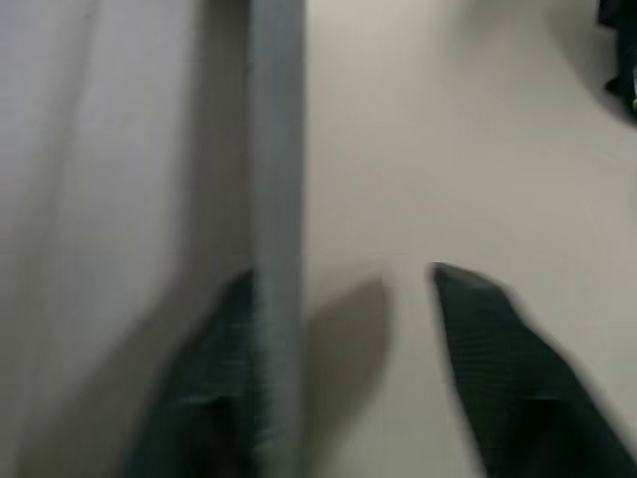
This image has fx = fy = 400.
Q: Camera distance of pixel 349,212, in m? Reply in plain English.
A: From the lens, pixel 349,212 is about 0.120 m away.
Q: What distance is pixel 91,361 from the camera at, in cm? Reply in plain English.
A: Pixel 91,361 is at a depth of 9.1 cm.
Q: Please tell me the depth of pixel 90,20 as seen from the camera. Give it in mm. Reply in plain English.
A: The estimated depth of pixel 90,20 from the camera is 123 mm.
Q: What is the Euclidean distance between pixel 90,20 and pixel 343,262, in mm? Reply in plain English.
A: The direct distance between pixel 90,20 and pixel 343,262 works out to 110 mm.
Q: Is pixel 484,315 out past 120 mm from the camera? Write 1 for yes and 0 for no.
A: 0
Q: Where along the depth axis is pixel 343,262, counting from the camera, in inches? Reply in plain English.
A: The distance between the lens and pixel 343,262 is 4.5 in.
